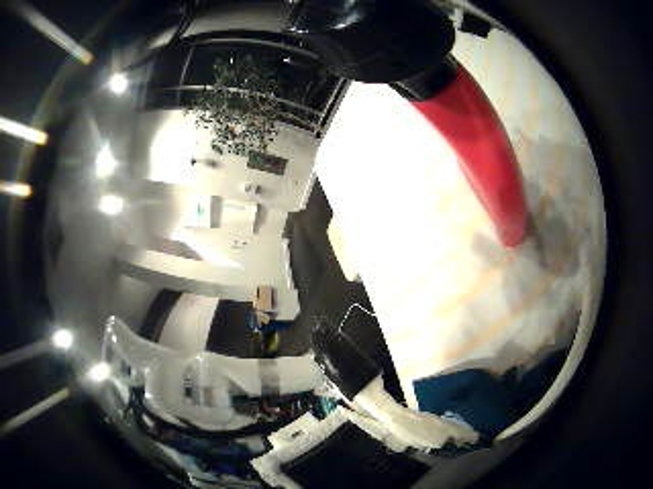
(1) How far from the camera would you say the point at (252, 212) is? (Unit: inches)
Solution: 132.5 inches
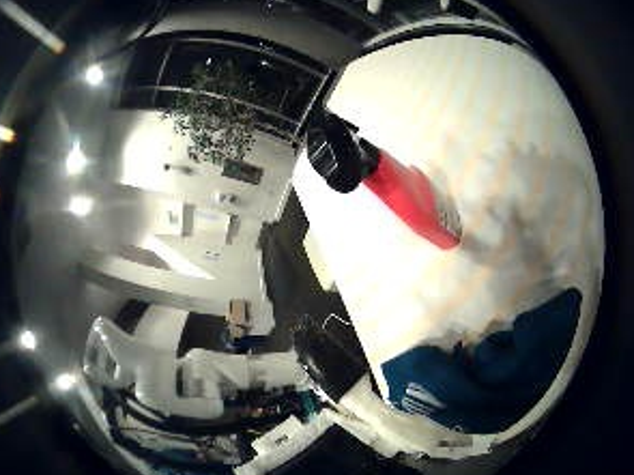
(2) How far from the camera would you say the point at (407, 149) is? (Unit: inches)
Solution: 13.3 inches
